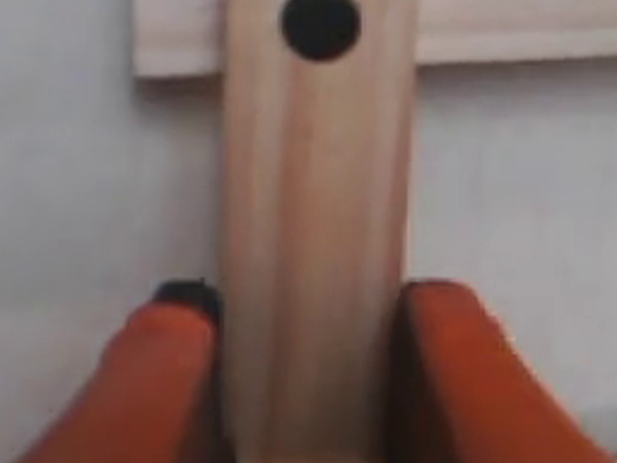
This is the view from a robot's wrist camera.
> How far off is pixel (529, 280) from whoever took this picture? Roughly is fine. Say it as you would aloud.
Sixteen centimetres.
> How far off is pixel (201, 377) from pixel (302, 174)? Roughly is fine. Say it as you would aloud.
Two centimetres.
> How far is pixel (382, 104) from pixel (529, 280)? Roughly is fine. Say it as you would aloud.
Six centimetres.
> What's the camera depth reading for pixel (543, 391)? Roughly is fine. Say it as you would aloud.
Ten centimetres.
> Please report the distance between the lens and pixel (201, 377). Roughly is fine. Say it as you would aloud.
Ten centimetres.
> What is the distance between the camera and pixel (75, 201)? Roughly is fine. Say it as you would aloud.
Fourteen centimetres.
